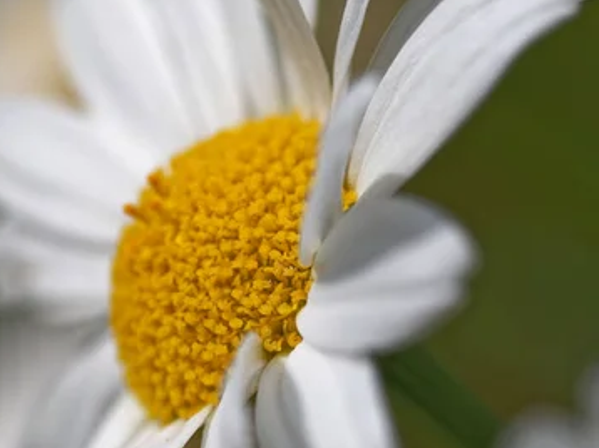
Q1. How much length does the flower disc florets near (211, 263) have in cm?
A1. 1.5 cm

Q2. How far does the flower disc florets near (211, 263) lie from the point of view of this shot in cm?
A2. 11.6 cm

